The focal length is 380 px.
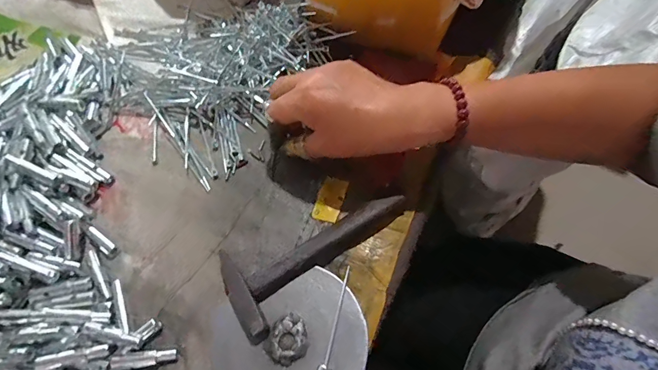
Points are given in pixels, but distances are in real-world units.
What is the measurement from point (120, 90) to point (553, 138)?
0.449 meters

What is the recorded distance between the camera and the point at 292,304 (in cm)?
32.2

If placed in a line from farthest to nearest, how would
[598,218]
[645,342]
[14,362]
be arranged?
1. [598,218]
2. [14,362]
3. [645,342]

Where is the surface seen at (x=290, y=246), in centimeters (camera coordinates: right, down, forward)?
(-3.6, 5.7, 35.4)

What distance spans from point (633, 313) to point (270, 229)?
0.288m

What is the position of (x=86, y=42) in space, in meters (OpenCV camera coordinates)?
(-0.300, -0.176, 0.472)

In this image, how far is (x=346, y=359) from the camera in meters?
0.300

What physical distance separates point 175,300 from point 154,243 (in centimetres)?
6.1

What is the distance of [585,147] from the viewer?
32.8 centimetres

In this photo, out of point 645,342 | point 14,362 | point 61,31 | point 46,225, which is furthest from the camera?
point 61,31

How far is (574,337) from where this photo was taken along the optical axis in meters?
0.294

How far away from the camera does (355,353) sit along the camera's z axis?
30.2 cm

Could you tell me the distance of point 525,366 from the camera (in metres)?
0.363

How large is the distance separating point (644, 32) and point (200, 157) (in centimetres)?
55.3

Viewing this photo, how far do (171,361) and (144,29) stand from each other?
392 mm

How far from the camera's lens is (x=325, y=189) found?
1.218ft

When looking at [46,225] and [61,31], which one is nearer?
[46,225]

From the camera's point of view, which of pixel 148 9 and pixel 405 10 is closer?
pixel 405 10

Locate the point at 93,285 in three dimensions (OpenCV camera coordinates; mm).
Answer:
(-213, 91, 341)

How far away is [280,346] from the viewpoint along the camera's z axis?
0.306 m

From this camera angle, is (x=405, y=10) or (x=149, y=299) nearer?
(x=149, y=299)

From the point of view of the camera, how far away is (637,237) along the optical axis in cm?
85.6

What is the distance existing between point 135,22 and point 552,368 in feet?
1.895
